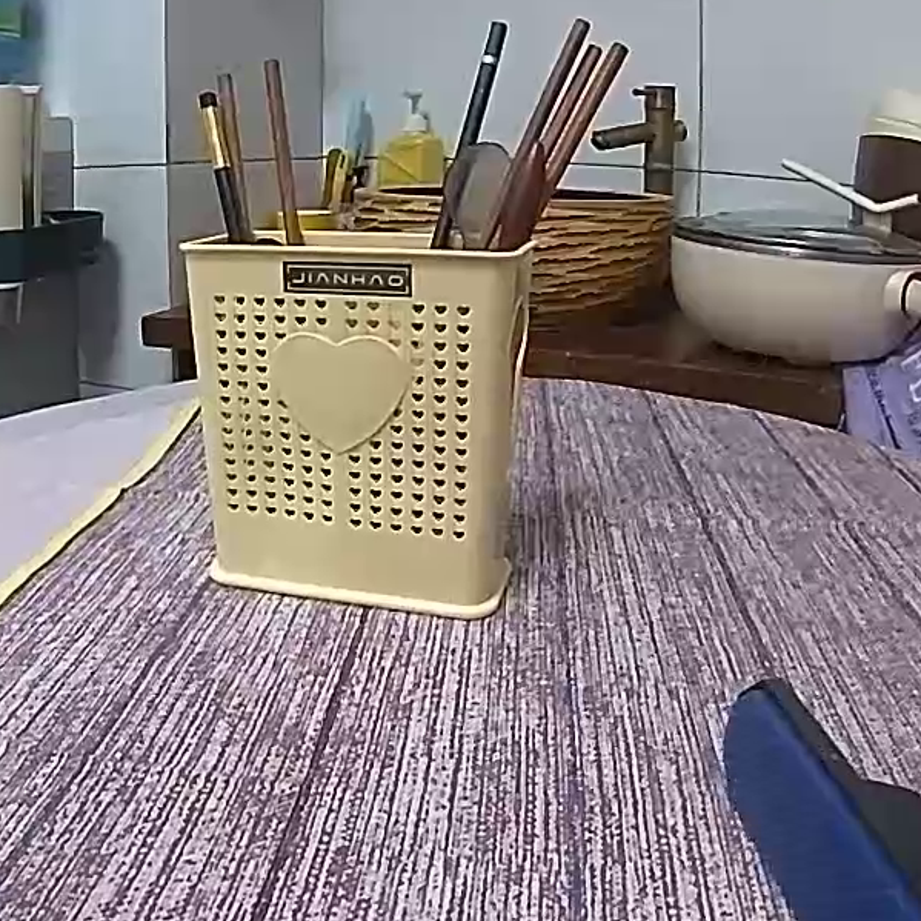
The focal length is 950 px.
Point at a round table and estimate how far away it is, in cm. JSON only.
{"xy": [420, 884], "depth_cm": 24.0}
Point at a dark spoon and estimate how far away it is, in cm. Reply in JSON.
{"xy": [475, 182], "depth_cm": 40.6}
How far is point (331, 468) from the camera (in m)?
0.40
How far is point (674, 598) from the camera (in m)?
0.40
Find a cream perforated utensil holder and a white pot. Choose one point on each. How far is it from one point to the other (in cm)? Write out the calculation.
Cream perforated utensil holder: at (362, 428), depth ≈ 38.6 cm
White pot: at (791, 283), depth ≈ 80.0 cm
Difference across the image ≈ 42.6 cm
Depth difference = 80.0 − 38.6 = 41.4 cm
Total distance = √(difference across the image² + depth difference²) = √(42.6² + 41.4²) = 59.4 cm
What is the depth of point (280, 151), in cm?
43.7
